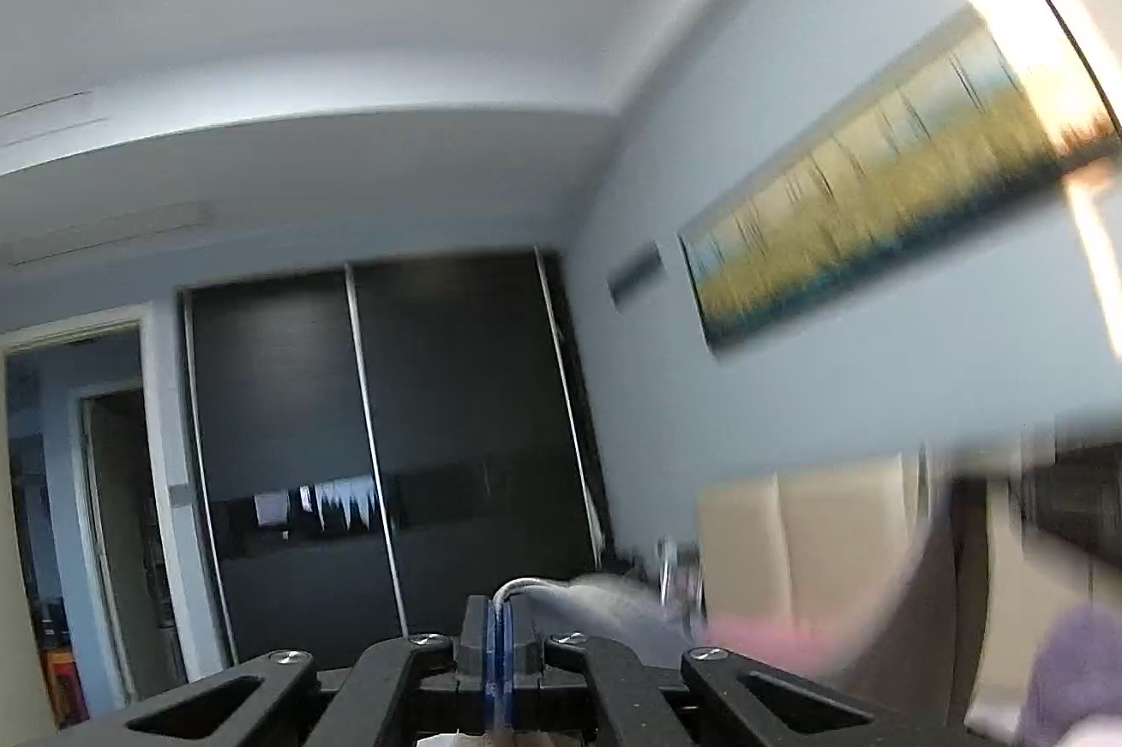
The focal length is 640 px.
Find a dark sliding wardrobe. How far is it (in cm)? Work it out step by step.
Location: (396, 452)
Edge pixels: (204, 487), (586, 429)
Span in the image = √((586 - 204)² + (487 - 429)²) = 386 px
True span ≈ 175.4 cm
Depth = focal length × true span / span in the image = 640 × 175.4 / 386 = 290.8 cm
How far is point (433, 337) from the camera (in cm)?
285.0
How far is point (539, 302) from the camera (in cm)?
302.3
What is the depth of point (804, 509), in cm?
158.3
